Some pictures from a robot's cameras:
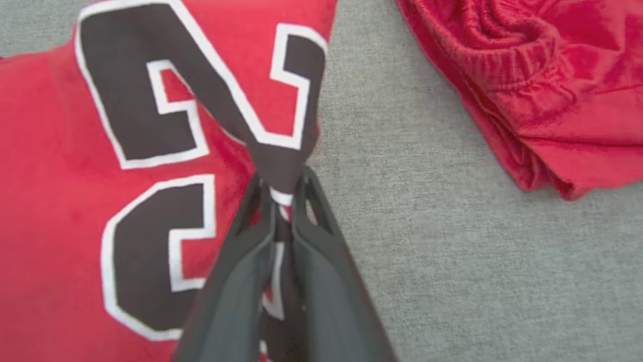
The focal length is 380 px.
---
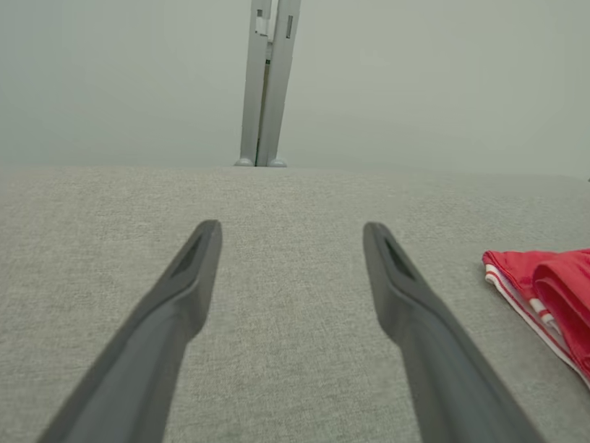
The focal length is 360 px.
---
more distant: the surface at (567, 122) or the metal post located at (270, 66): the surface at (567, 122)
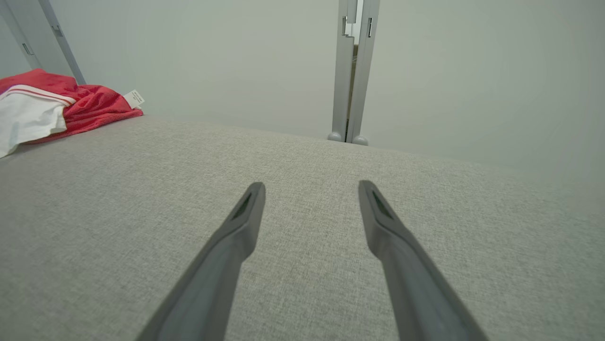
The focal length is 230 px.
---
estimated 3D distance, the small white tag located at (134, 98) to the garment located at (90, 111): 3.0 inches
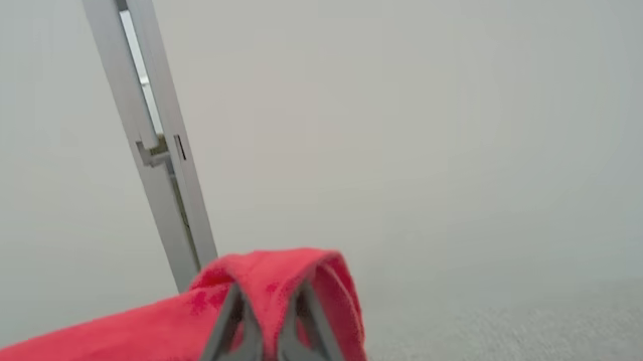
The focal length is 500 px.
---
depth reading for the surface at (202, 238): 27.8 inches
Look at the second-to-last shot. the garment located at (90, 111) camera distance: 14.5 inches
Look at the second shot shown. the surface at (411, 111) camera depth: 28.9 inches
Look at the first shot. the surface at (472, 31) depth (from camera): 6.6 inches
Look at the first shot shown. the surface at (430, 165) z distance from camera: 7.0 inches
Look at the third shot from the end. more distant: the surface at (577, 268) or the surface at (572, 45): the surface at (572, 45)
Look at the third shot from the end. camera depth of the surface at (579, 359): 8.4 inches
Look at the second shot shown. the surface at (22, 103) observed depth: 21.0 inches
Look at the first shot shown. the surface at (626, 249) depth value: 6.8 inches
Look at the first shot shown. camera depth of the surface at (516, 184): 7.1 inches
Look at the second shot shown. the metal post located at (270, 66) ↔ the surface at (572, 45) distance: 26.2 inches
